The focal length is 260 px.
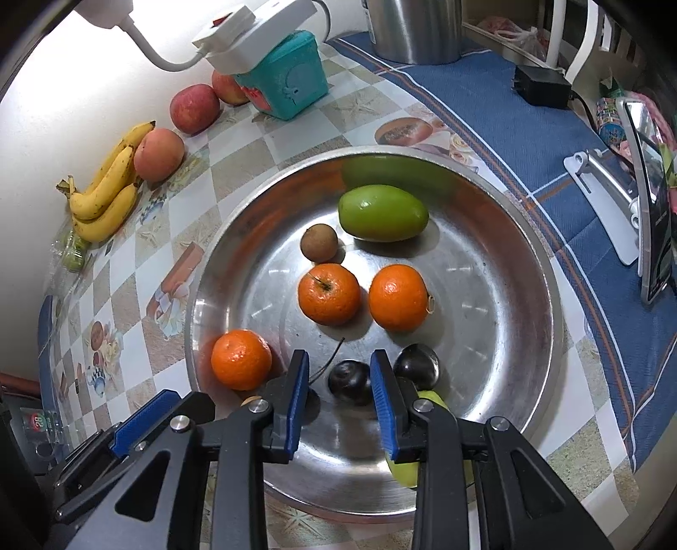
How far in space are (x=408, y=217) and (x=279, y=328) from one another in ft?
0.37

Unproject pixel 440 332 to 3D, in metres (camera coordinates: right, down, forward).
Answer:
(0.065, 0.026, 0.152)

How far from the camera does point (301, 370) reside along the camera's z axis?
10.5 cm

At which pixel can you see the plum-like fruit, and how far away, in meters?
(349,379), 0.118 meters

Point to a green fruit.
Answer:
[430, 398]

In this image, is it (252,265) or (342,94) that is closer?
(252,265)

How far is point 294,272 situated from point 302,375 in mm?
97

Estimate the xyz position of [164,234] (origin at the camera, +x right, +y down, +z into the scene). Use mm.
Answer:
(-189, -63, 235)

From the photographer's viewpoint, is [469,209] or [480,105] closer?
[469,209]

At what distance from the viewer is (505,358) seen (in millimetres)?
131

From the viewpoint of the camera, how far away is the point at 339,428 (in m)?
0.15

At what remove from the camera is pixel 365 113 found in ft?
0.69

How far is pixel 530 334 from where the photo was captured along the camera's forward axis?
0.12 m

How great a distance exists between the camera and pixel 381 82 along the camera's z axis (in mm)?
220

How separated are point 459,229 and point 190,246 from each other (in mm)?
232

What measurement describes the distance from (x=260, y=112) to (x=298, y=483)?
0.37 m

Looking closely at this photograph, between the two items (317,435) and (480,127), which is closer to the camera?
(317,435)

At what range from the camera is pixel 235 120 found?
10.34 inches

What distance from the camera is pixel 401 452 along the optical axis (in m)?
0.06
